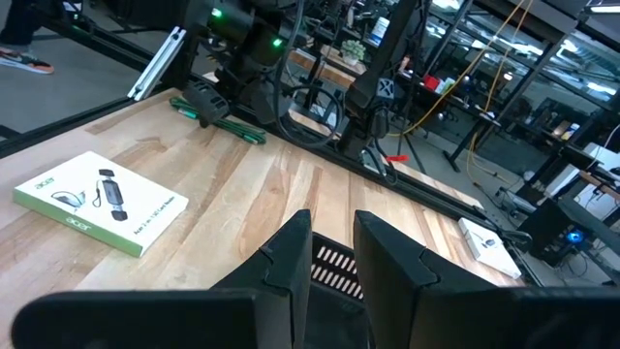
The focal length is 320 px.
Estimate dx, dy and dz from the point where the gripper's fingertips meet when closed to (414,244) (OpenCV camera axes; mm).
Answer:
(15, 0, -32)

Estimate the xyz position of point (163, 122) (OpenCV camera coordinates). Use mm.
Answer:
(-219, -73, 472)

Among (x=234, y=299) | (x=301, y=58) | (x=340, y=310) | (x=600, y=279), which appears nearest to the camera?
(x=234, y=299)

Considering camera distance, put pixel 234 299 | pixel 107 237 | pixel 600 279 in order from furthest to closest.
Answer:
pixel 600 279 → pixel 107 237 → pixel 234 299

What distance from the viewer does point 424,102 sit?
3916 mm

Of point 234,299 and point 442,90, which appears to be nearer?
point 234,299

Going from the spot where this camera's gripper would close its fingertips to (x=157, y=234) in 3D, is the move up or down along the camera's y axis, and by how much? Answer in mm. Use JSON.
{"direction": "down", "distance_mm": 39}

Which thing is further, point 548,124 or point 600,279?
point 548,124

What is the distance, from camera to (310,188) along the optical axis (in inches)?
19.83

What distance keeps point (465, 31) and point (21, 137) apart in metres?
4.311

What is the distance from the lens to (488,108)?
4.033 m

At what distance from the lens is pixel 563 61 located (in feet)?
12.727

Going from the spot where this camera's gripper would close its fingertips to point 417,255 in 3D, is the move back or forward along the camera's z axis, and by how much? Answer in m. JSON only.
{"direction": "back", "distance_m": 0.037}

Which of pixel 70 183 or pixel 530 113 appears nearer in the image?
pixel 70 183

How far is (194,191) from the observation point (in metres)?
0.378

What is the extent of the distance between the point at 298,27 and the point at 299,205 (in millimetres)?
241

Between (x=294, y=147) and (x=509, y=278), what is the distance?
1.457 feet

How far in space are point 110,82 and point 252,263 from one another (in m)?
2.634

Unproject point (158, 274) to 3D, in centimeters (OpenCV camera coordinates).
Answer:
(-12.9, 8.9, 27.0)

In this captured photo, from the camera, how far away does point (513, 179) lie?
415.0 cm

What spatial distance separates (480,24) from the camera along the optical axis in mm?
3684

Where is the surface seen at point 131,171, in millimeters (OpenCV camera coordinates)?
(-203, 0, 358)

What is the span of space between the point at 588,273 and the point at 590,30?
2.827m

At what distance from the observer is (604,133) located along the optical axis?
3.435m

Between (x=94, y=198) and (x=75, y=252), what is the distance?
5.2cm

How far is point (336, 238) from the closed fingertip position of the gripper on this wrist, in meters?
0.325

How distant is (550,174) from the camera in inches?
138.82
